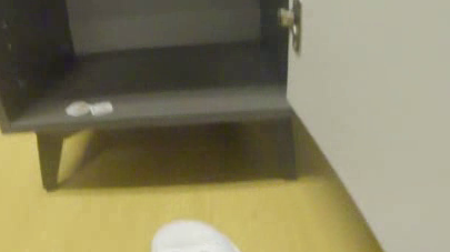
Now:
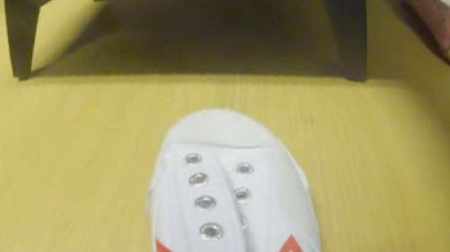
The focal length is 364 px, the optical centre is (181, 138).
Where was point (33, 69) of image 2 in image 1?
[58, 182]
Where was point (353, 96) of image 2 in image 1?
[286, 192]
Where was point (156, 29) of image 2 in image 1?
[144, 146]
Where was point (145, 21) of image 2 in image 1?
[134, 139]
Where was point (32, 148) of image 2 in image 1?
[70, 243]
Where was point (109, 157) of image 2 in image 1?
[125, 248]
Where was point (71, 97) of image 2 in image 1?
[90, 205]
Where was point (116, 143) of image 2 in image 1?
[128, 239]
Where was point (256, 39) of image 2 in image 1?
[218, 152]
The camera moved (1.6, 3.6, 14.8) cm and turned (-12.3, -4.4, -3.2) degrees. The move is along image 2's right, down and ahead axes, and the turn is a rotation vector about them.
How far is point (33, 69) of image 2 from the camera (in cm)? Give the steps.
Same point in image 1: (58, 182)
Lens distortion: too large to triangulate
Depth by eye ≈ 36.0 cm
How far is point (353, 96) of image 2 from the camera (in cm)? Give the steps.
Same point in image 1: (286, 192)
Lens distortion: too large to triangulate
Depth by eye ≈ 29.4 cm
